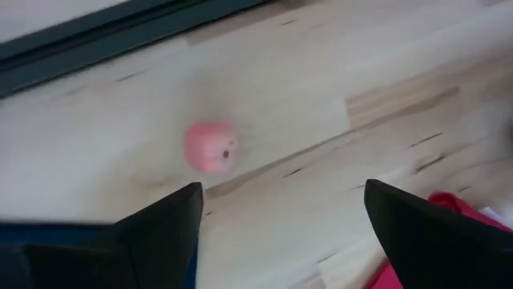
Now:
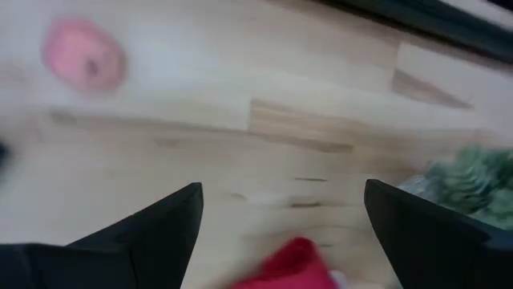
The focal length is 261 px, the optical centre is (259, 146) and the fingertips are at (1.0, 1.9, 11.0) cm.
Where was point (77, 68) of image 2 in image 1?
[218, 161]
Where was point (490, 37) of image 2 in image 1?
out of view
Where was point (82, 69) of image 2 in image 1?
[220, 159]
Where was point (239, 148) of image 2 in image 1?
[350, 145]
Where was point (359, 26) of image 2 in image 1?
out of view
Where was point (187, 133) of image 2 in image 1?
[303, 157]
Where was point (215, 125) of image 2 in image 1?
[323, 138]
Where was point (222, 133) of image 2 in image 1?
[331, 141]
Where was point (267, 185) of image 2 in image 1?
[389, 163]
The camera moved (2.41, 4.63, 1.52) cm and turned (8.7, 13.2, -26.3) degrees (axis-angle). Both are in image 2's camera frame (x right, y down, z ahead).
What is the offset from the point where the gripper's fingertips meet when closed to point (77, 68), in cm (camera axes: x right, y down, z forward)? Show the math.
Same point in image 1: (218, 161)
Lens distortion: small
Corrected for the turn = (218, 161) rotated by (-8.7, -13.2, 26.3) degrees = (142, 167)
Disparity in y = 167 - 68 = 99 px
Pixels from centre = 167 - 146 = 21 px
Depth = (focal length · move down - pixels from centre · move ahead) / disparity = (261 · 4.63 - 21 · 1.52) / 99 = (1208.43 - 31.92) / 99 = 1176.51 / 99 = 11.9 cm
Right of the camera = (x - centre x) · depth / focal length = (77 - 259) · 11.9 / 261 = -8.3 cm
Down from the camera = (y - centre y) · depth / focal length = (68 - 146) · 11.9 / 261 = -3.6 cm
Offset = (right, down, depth) - fingertips = (-8.3, -3.6, 11.9) - (1.0, 1.9, 11.0) = (-9.3, -5.5, 0.9) cm
Between the fingers? no
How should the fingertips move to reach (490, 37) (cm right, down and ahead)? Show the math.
Same point in image 1: out of view, so can't triangulate
Depth by eye ≈ 21.2 cm
Right of the camera ≈ 19.1 cm
Down from the camera ≈ -9.0 cm
Offset = (right, down, depth) - fingertips = (19.1, -9.0, 21.2) - (1.0, 1.9, 11.0) = (18.1, -10.9, 10.2) cm
Between the fingers? no
